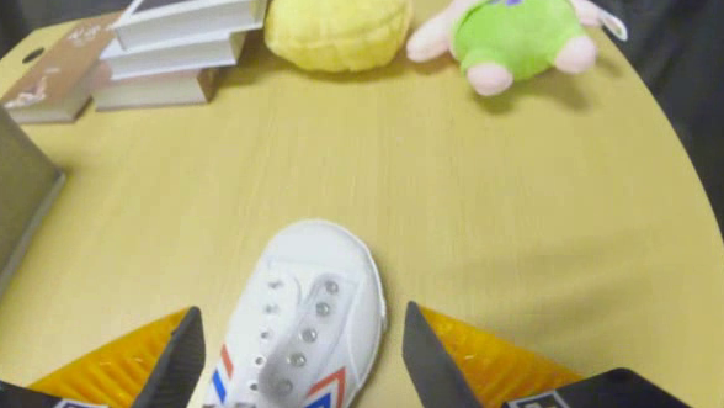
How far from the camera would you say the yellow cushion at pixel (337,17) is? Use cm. 35.8
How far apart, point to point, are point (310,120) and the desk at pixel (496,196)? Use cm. 19.3
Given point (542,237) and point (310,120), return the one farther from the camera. point (310,120)
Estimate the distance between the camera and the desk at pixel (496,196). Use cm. 31.3
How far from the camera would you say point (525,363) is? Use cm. 10.7
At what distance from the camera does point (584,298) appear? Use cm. 25.5
